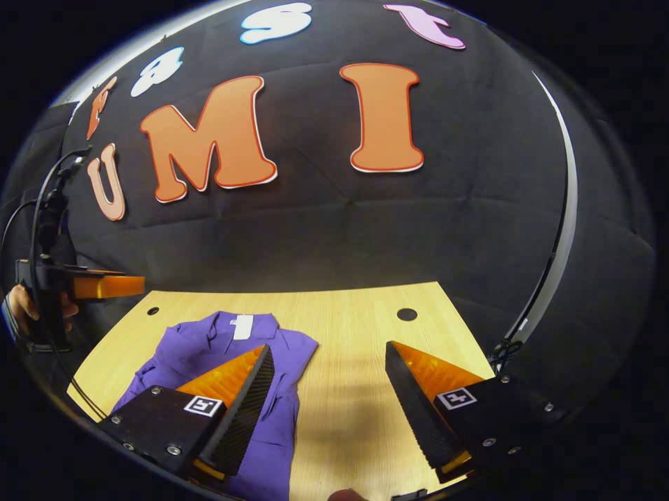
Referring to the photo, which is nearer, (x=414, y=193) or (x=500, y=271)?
(x=414, y=193)

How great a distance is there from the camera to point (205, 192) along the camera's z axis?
454 millimetres

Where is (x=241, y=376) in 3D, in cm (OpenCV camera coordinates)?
(-4.9, 7.7, 9.6)

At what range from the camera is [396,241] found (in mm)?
564

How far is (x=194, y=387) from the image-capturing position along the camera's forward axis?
0.245ft

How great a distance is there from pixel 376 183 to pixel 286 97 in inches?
11.21

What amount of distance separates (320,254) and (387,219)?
7.91 inches

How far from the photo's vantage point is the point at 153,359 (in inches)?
14.07

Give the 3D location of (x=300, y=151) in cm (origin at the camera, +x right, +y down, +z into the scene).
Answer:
(-6.5, -23.0, 41.3)

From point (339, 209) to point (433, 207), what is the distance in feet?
0.756

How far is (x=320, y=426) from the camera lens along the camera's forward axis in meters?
0.265

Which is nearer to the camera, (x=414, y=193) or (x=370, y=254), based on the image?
(x=414, y=193)

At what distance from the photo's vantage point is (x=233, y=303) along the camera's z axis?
648mm

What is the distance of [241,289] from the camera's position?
67.3cm

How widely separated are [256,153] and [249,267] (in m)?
0.362

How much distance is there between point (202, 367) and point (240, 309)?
262 mm

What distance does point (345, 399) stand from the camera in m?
0.324

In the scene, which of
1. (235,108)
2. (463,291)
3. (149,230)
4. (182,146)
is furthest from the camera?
(463,291)

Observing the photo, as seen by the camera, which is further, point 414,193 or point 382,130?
point 414,193

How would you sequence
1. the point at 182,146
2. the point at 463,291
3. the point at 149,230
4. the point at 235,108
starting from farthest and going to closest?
the point at 463,291, the point at 149,230, the point at 182,146, the point at 235,108

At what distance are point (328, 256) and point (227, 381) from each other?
1.675 ft

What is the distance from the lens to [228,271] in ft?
2.035

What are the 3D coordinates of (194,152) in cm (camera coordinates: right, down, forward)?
(-30.8, -25.6, 38.4)
